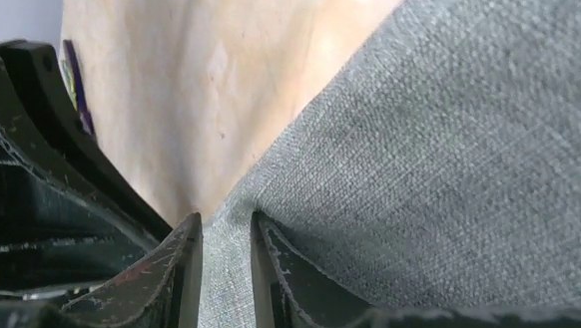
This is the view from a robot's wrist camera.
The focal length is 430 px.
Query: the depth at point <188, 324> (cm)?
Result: Relative to the camera, point <188, 324> sits at a depth of 11.6 centimeters.
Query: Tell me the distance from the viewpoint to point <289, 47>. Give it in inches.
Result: Measured from the camera, point <289, 47> is 5.3 inches away.
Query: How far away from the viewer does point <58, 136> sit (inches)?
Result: The estimated depth of point <58, 136> from the camera is 7.1 inches.
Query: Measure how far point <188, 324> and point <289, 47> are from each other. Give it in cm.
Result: Measured point to point, point <188, 324> and point <289, 47> are 8.6 centimeters apart.
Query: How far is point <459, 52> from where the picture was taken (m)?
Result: Along the camera's viewing axis, point <459, 52> is 0.084 meters out.
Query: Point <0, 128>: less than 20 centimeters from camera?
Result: Yes.
